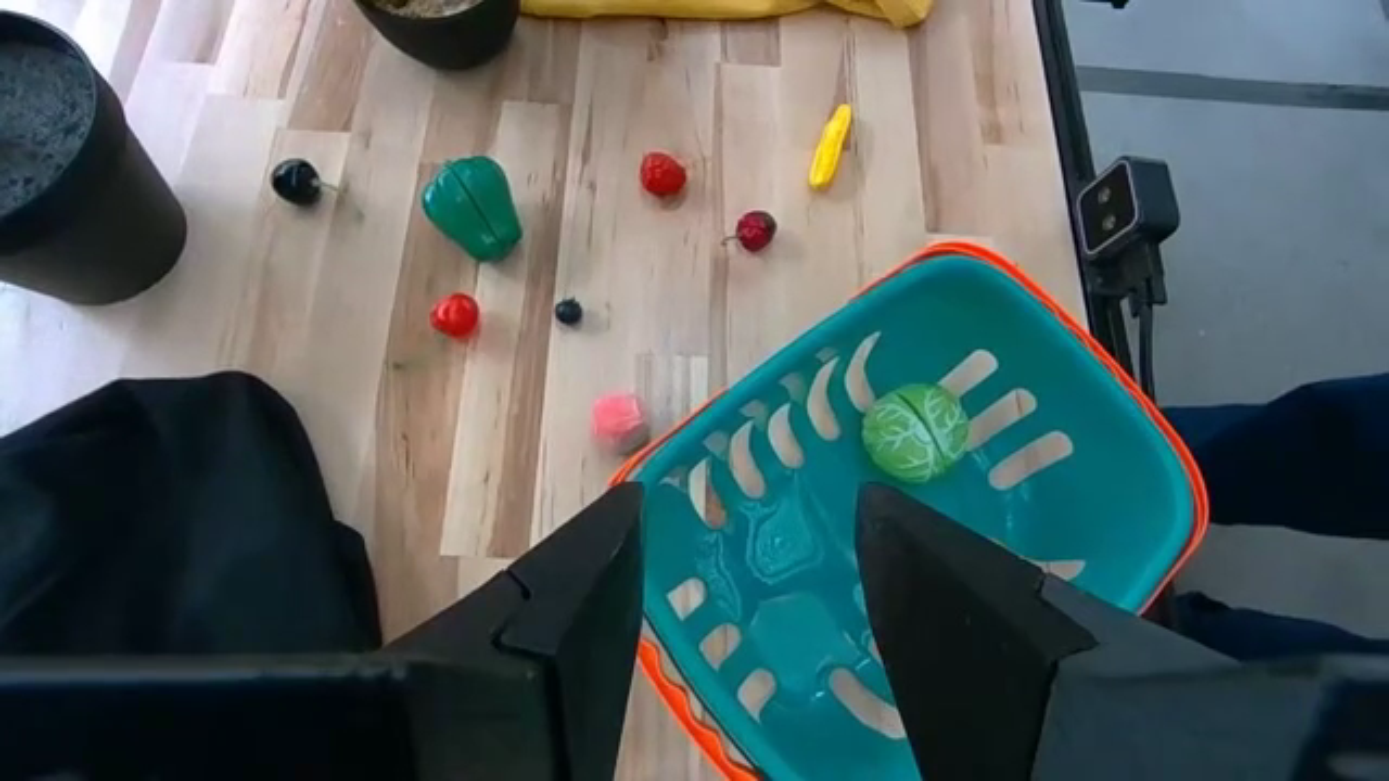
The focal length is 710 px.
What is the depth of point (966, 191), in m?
0.444
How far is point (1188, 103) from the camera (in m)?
1.601
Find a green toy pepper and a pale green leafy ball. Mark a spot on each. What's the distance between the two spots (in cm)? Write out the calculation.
Green toy pepper: at (469, 209), depth ≈ 37.1 cm
Pale green leafy ball: at (914, 421), depth ≈ 35.6 cm
Gap in the image plane ≈ 25.6 cm
Depth gap = 37.1 - 35.6 = 1.5 cm
Total distance = √(gap in the image plane² + depth gap²) = √(25.6² + 1.5²) = 25.6 cm
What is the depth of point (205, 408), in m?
0.340
